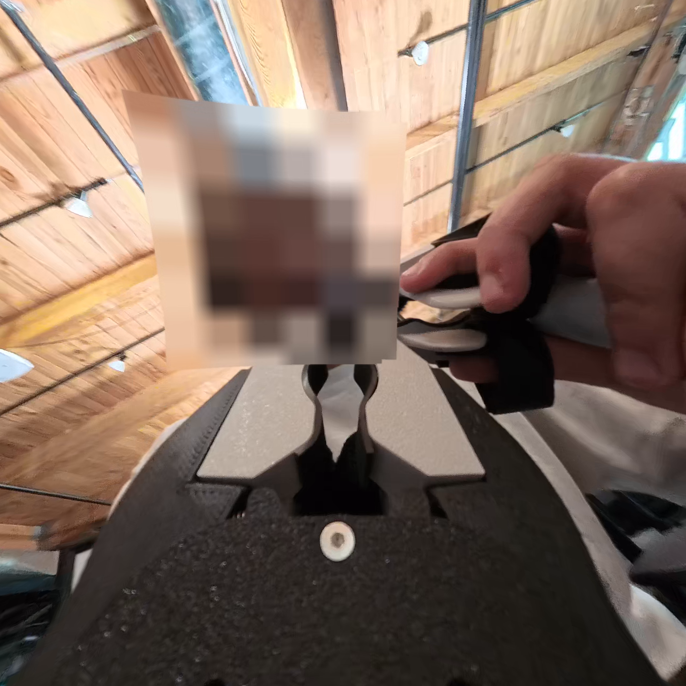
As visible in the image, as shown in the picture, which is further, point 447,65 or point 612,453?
point 447,65

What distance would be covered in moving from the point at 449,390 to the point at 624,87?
5.929 metres

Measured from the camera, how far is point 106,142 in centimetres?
148.8

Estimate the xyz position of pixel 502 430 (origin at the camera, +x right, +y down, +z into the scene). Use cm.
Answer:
(4.1, 2.2, 7.4)

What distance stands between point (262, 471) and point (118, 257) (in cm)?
293.2

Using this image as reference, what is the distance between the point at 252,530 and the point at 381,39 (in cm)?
317.8

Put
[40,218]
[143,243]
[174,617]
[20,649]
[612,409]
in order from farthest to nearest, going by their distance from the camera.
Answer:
1. [20,649]
2. [143,243]
3. [40,218]
4. [612,409]
5. [174,617]

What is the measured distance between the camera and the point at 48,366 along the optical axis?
246.7 cm

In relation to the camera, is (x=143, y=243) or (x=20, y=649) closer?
(x=143, y=243)

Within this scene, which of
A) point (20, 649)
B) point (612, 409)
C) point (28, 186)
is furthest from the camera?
point (20, 649)

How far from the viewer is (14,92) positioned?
1.543 meters

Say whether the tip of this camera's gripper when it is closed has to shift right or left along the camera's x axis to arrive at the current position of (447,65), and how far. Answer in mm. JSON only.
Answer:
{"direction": "right", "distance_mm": 915}

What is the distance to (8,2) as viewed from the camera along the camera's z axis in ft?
3.784

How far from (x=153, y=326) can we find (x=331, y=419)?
293.2 centimetres

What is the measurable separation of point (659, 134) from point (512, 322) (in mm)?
5774

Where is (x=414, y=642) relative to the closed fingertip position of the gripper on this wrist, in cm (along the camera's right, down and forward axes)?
(1.1, 5.6, -11.3)

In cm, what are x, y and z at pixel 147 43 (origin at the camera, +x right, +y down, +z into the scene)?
(-110.5, -169.8, 162.9)

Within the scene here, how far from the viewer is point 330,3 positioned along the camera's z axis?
133.1 cm

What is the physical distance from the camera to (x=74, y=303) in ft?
7.166

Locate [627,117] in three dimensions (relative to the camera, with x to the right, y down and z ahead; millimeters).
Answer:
(3627, -2884, 3673)

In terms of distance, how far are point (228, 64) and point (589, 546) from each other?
6.494ft

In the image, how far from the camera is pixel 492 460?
0.067m

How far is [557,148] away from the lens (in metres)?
3.821

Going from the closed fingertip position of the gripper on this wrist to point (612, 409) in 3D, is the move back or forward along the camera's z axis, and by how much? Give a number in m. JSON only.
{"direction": "forward", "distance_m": 0.155}

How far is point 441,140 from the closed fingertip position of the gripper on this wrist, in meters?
3.245

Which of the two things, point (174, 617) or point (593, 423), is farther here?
point (593, 423)

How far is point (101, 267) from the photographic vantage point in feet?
7.487
